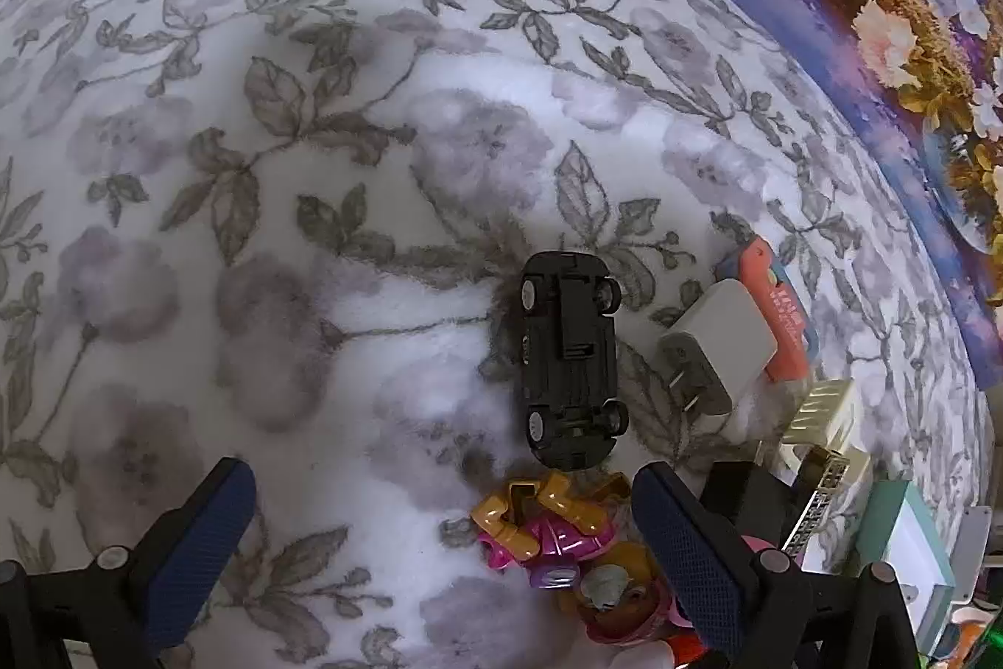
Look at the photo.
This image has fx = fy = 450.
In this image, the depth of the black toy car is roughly 145 millimeters.
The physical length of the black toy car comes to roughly 74 millimeters.
